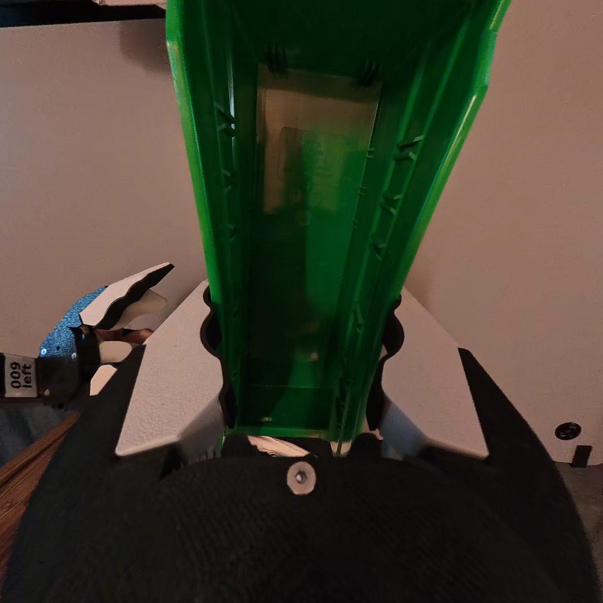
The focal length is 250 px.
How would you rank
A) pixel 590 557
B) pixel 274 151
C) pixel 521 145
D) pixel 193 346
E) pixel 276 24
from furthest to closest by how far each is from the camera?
1. pixel 521 145
2. pixel 274 151
3. pixel 276 24
4. pixel 193 346
5. pixel 590 557

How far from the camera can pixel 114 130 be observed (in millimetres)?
334

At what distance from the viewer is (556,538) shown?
1.79 inches

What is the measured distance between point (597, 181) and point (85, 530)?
1.578ft

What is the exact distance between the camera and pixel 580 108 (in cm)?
26.9

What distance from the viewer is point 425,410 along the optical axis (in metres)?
0.066

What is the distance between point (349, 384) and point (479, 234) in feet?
0.944

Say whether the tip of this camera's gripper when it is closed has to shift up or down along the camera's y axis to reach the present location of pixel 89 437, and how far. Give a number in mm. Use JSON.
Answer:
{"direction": "down", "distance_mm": 47}

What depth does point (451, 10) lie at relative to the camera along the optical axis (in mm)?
93

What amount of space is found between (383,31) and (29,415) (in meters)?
2.665

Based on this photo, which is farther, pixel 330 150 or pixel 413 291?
pixel 413 291

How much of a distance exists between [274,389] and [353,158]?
0.194 metres

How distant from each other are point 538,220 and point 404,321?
0.342 m

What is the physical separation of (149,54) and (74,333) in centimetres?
33.2

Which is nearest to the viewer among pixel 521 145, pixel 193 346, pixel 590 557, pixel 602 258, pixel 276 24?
pixel 590 557

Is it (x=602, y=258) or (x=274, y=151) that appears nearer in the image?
(x=274, y=151)

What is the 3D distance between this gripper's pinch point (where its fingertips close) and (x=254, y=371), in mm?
117

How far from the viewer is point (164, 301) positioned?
285 millimetres

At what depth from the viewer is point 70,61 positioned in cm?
31.4

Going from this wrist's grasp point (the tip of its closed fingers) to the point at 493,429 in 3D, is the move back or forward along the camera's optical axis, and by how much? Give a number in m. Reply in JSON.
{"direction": "back", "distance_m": 0.091}

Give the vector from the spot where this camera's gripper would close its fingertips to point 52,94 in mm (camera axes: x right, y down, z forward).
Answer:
(-323, -255, 176)

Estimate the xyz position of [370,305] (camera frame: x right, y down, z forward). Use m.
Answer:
(0.037, 0.002, 0.137)

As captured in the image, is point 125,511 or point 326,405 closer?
point 125,511

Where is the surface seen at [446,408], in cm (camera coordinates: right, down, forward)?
(3.8, 2.8, 6.7)

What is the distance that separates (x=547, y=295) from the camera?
13.17 inches

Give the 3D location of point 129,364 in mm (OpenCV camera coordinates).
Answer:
(-53, 20, 79)

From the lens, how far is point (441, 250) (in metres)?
0.333
